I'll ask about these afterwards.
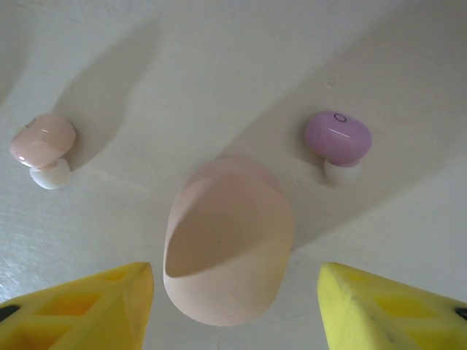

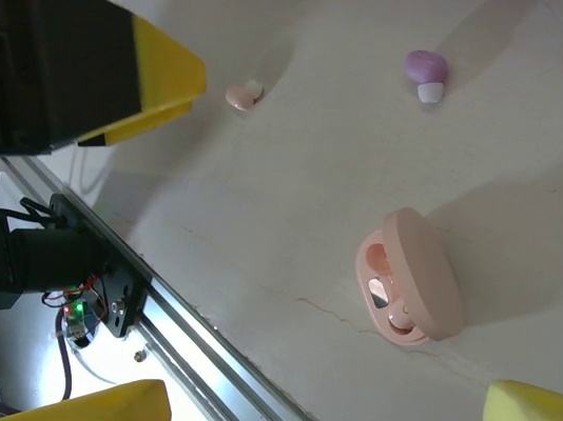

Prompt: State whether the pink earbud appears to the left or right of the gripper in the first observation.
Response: Left.

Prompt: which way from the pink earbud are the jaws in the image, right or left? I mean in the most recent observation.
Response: Left.

